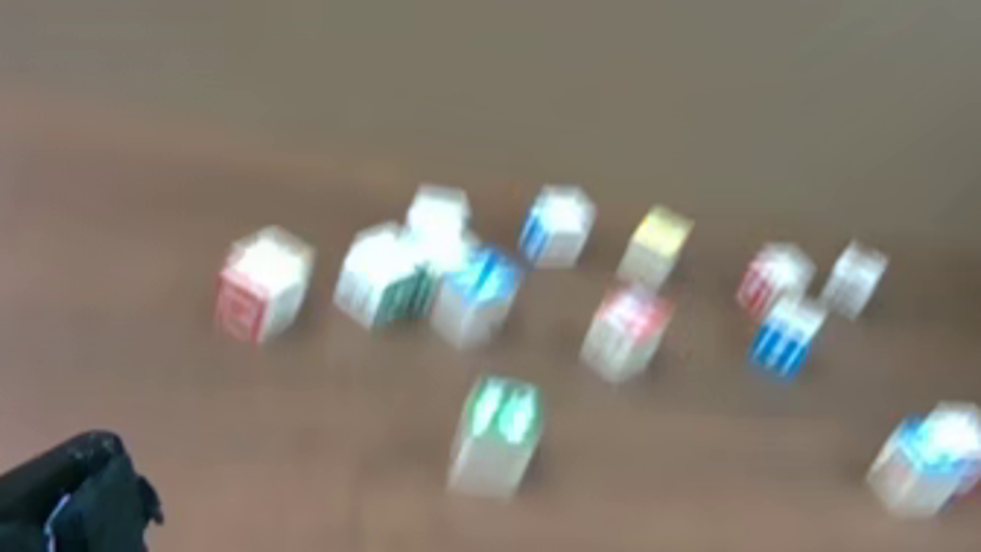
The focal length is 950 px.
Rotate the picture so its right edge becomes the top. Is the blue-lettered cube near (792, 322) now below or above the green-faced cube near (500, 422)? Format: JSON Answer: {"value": "above"}
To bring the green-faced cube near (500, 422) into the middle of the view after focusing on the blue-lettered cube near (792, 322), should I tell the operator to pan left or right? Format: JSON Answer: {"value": "left"}
